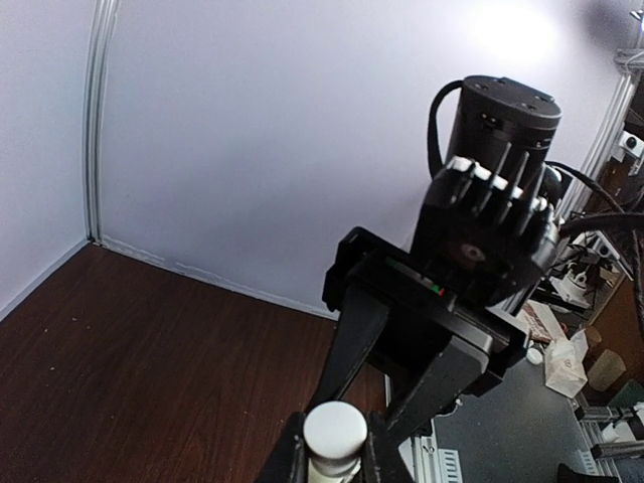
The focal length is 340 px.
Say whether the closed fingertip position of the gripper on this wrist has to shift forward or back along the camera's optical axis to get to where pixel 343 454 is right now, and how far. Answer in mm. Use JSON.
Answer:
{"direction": "back", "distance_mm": 23}

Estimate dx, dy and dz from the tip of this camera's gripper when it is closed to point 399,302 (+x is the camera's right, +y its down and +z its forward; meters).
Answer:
(0.026, -0.033, 0.038)

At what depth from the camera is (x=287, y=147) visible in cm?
59.0

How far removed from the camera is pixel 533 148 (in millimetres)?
144

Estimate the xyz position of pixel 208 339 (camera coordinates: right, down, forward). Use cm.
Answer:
(-21.4, 15.3, 55.3)

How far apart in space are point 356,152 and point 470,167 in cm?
53.8

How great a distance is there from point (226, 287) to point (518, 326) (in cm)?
64.4

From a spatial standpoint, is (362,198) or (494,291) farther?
(362,198)

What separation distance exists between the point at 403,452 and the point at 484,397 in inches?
9.60

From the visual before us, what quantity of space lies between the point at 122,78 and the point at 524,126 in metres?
0.716

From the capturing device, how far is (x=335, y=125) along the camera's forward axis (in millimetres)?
566

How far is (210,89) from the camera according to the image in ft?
1.793

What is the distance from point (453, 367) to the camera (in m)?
0.118

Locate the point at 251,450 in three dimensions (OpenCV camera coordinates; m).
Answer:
(-0.111, 0.275, 0.407)

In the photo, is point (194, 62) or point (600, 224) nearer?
point (600, 224)

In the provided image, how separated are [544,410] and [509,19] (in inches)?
31.18

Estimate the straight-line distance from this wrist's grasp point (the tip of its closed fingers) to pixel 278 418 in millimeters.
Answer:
429

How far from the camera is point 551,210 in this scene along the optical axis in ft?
0.213

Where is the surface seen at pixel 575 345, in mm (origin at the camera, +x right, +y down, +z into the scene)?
(601, 231, 666)

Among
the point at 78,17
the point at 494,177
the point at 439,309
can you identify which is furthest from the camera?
the point at 78,17

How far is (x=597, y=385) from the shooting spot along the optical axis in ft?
6.094

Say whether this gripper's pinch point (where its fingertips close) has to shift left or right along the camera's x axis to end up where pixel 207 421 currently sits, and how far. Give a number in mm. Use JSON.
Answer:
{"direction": "left", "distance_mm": 178}

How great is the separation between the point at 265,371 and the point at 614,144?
2.636 ft

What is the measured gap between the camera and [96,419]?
0.355 metres

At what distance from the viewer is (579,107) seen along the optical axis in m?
0.495

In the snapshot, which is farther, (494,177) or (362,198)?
(362,198)

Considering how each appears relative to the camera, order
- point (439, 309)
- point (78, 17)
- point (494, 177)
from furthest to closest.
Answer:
point (78, 17)
point (439, 309)
point (494, 177)
